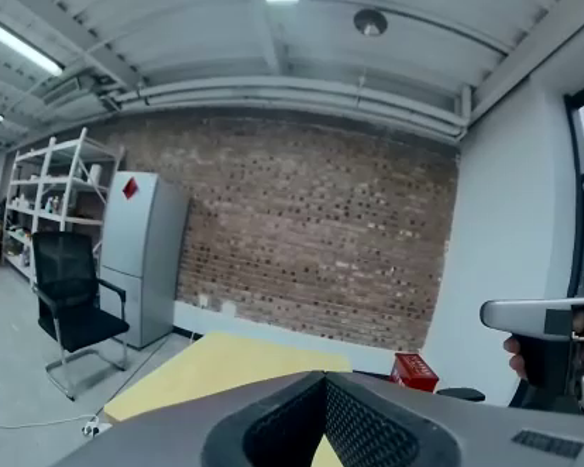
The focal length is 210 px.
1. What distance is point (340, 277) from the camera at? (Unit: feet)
6.1 ft
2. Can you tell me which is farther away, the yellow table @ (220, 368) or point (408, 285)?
point (408, 285)
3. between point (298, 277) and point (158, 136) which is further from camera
point (158, 136)
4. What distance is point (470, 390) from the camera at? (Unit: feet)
1.7 ft
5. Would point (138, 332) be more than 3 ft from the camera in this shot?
yes
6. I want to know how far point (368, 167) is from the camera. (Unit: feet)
6.3 ft
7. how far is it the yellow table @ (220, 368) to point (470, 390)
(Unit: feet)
3.1 ft
